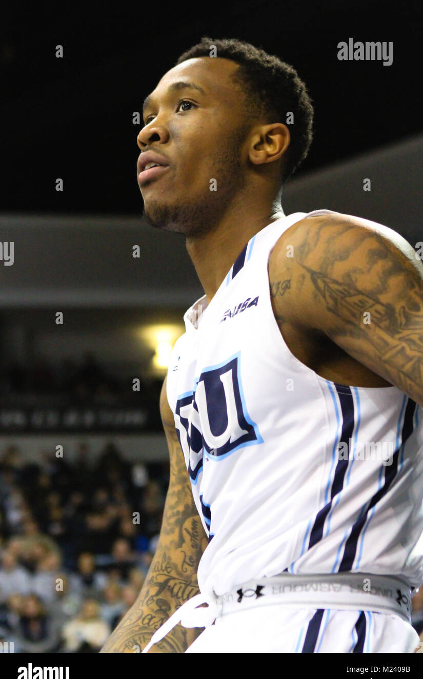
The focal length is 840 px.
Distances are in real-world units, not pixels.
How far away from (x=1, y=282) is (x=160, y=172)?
9.33 meters

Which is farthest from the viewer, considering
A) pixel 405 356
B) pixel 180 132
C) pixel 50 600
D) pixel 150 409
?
pixel 150 409

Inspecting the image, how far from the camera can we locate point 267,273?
1.47 metres

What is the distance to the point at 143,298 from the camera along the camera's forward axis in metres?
10.8

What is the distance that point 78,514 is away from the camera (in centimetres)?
847

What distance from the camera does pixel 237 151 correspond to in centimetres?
175

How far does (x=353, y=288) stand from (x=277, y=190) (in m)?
0.60

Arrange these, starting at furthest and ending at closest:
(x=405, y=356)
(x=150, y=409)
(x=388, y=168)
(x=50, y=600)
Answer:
1. (x=150, y=409)
2. (x=388, y=168)
3. (x=50, y=600)
4. (x=405, y=356)

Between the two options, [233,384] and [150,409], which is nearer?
[233,384]

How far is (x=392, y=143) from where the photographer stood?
825 cm

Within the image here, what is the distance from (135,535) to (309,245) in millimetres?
7125

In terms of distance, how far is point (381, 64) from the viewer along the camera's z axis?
22.1ft

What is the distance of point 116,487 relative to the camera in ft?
30.0

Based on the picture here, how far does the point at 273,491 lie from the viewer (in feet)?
4.54

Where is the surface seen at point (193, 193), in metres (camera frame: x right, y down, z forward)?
(-0.04, -0.30, 1.73)

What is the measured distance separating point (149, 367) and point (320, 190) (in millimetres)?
3801

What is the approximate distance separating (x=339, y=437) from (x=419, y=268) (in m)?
0.29

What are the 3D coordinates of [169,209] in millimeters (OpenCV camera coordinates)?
(-87, -268, 1738)

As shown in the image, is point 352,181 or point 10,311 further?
point 10,311

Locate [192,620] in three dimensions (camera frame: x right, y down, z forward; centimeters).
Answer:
(-4, 52, 156)

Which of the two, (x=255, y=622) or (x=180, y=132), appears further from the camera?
(x=180, y=132)

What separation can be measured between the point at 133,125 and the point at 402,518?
301 inches

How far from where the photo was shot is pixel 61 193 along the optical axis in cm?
998
